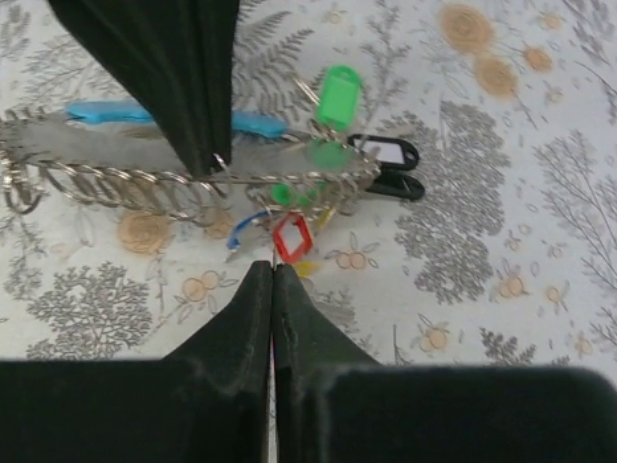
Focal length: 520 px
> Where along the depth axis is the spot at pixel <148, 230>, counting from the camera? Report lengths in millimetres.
273 mm
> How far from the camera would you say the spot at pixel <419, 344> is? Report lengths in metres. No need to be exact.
0.29 m
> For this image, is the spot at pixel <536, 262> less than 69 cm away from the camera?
yes
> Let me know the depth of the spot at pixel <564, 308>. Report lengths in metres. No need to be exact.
0.31 m
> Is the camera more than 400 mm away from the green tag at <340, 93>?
no
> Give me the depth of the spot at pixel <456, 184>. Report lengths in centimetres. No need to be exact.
32 cm
